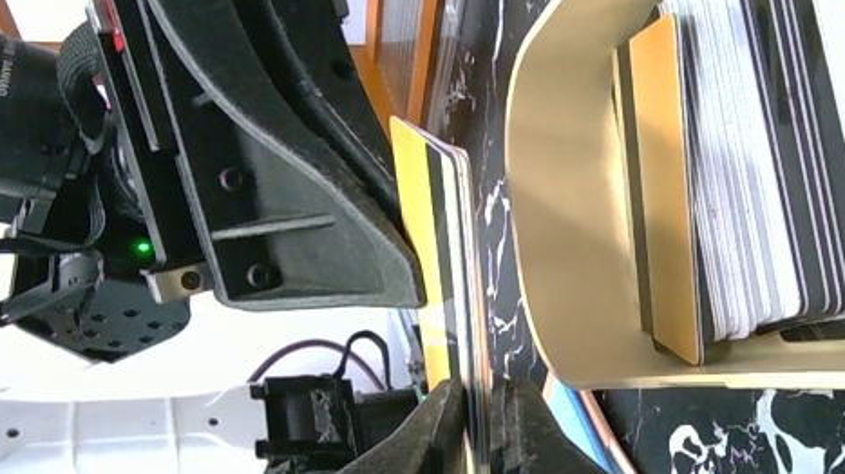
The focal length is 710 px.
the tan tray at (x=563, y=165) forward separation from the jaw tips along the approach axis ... 101 millimetres
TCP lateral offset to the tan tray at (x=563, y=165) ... Right by 24 millimetres
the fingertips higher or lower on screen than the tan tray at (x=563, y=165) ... Lower
